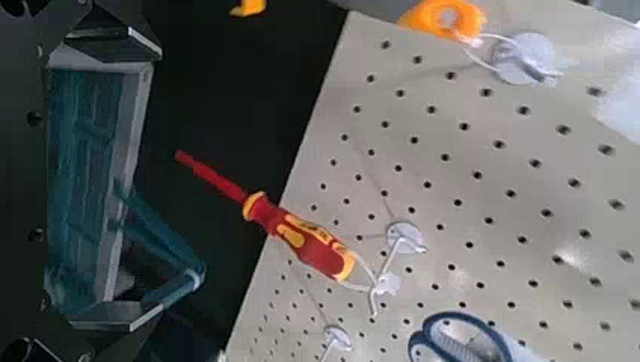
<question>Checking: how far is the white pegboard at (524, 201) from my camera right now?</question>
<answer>10.0 in</answer>
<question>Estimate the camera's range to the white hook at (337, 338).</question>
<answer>15.6 in</answer>
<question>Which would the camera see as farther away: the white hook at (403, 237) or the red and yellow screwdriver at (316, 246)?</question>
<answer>The white hook</answer>
